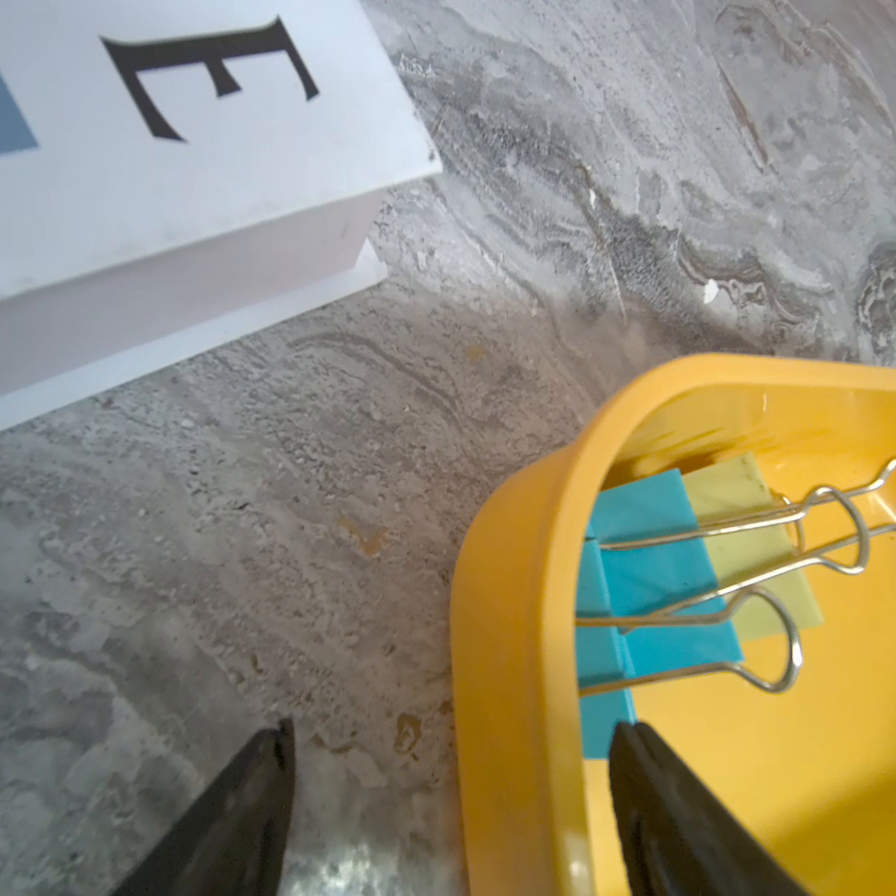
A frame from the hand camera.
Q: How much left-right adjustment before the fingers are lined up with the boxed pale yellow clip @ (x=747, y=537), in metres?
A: right 0.082 m
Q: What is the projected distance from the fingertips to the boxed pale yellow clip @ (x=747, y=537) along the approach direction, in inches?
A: 2.1 in
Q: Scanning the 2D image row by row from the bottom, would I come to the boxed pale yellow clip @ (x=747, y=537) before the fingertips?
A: no
